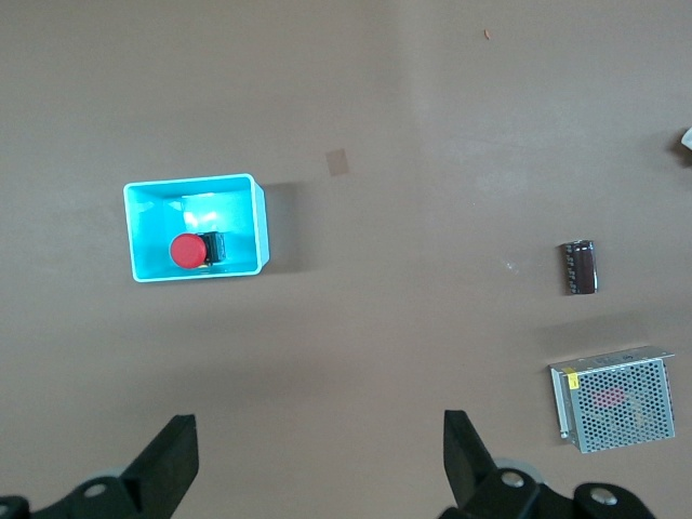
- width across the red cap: 4 cm.
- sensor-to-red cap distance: 44 cm.
